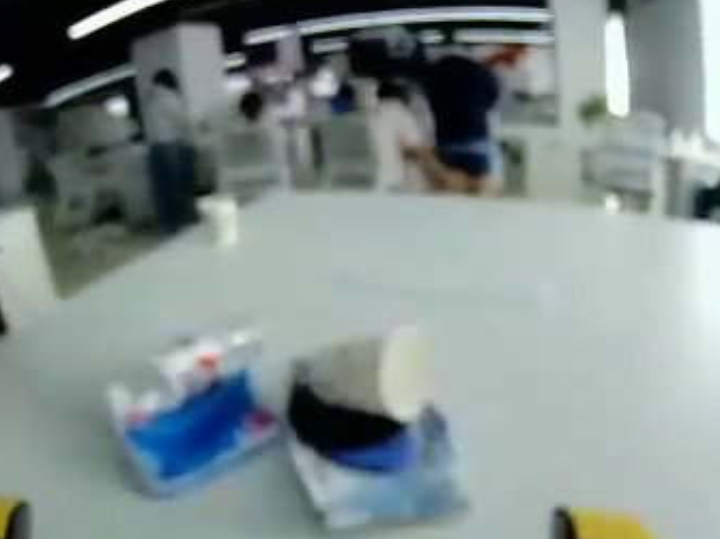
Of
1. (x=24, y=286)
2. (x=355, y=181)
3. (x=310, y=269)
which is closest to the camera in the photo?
(x=310, y=269)

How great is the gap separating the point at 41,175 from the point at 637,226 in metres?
5.434

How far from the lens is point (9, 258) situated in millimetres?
1579

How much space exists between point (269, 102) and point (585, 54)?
385.8 cm

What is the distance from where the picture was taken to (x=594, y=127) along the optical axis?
291.3 cm

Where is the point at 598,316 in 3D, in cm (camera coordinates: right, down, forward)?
(31.1, 5.3, 53.3)

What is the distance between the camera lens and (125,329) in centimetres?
55.4

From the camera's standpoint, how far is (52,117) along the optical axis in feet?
13.961

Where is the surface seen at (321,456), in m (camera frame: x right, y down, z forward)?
(-0.027, 0.143, 0.330)

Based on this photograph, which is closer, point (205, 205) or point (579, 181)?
point (205, 205)

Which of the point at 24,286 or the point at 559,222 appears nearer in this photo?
the point at 559,222

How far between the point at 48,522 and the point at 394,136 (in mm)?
2724

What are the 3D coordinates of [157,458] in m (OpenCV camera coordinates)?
(-0.154, 0.147, 0.309)

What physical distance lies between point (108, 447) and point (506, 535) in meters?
0.336

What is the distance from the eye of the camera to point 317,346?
1.645 feet

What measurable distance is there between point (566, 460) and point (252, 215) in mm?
921

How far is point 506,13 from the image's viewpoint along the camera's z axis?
4.806 meters

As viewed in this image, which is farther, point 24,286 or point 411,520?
point 24,286

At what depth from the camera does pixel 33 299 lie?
1699 millimetres

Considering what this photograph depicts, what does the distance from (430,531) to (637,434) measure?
0.213m

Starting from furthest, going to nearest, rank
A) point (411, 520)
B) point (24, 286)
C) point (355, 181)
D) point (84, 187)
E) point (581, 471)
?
point (84, 187), point (355, 181), point (24, 286), point (581, 471), point (411, 520)

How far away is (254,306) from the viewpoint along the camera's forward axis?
608 millimetres

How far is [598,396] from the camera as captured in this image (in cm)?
39.0
